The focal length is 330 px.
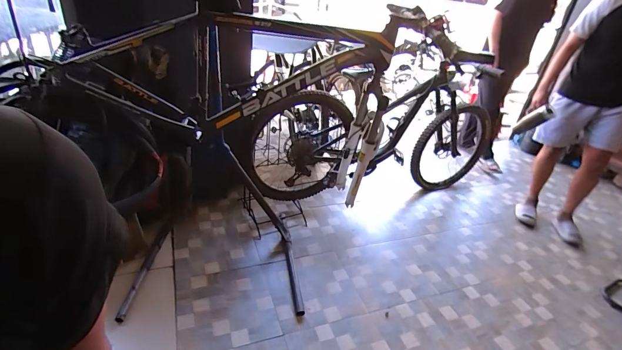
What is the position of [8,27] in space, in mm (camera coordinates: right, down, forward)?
(-1326, -646, 1459)

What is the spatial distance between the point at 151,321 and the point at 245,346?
1.275 feet

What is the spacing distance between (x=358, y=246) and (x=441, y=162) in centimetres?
103.2

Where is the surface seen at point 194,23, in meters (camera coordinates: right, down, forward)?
(-0.337, -0.439, 0.962)

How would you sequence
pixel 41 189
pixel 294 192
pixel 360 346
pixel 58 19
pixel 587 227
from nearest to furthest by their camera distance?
pixel 41 189 → pixel 360 346 → pixel 58 19 → pixel 294 192 → pixel 587 227

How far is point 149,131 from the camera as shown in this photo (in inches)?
59.59

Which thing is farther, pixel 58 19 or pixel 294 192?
pixel 294 192

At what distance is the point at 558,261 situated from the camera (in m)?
1.943

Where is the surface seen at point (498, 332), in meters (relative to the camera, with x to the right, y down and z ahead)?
(0.826, 0.696, 1.467)

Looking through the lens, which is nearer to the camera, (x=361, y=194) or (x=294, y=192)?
(x=294, y=192)

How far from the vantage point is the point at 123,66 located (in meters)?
1.486

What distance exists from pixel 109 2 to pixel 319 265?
4.690 feet

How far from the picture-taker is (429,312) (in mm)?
1529

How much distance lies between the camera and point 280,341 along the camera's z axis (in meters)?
1.320

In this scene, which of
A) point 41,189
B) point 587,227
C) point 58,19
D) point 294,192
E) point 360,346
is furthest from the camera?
point 587,227

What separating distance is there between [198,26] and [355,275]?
128.9 centimetres

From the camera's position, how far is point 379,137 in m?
1.131

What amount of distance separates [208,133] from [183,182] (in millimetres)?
759

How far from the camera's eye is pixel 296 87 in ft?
3.509

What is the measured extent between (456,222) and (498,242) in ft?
0.856

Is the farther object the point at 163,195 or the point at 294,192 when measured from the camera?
the point at 294,192

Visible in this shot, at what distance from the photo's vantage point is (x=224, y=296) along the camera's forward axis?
4.809 feet

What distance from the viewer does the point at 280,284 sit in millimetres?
1553
